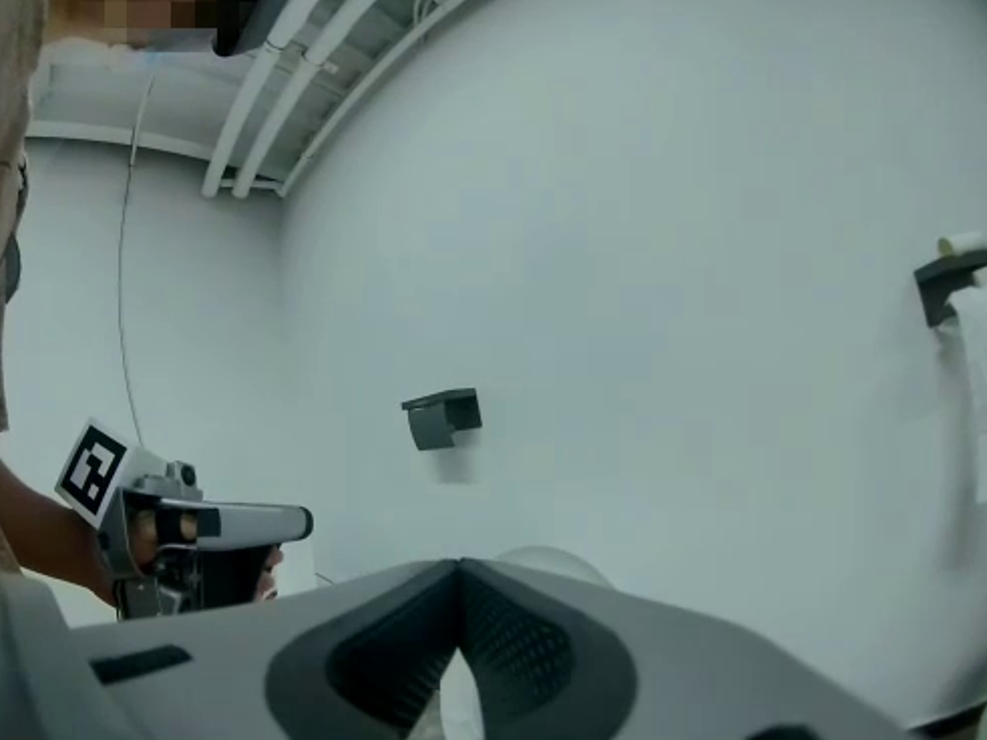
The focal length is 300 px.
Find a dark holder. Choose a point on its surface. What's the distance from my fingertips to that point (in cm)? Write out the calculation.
Where the fingertips would meet: at (439, 553), depth ≈ 10.7 cm
Dark holder: at (439, 415), depth ≈ 69.1 cm
Ahead = object depth - fingertip depth = 69.1 - 10.7 = 58.4 cm
Right of the fingertips ≈ -3.7 cm
Down from the fingertips ≈ -4.4 cm
Distance = √(ahead² + right² + down²) = √(58.4² + (-3.7)² + (-4.4)²) = 58.7 cm
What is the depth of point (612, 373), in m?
0.54
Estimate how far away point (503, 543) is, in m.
0.72
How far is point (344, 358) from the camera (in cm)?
109.3
